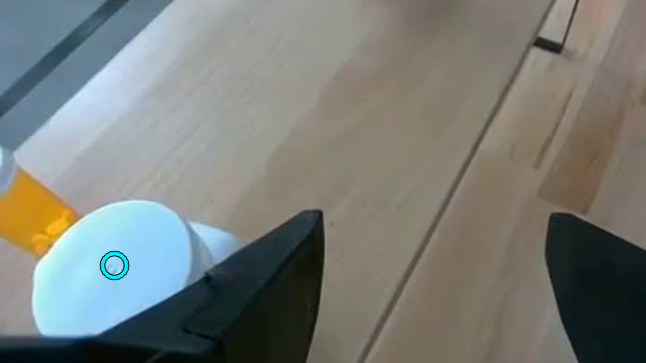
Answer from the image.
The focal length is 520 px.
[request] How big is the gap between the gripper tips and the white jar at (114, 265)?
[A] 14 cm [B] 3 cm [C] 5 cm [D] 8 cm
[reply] [D]
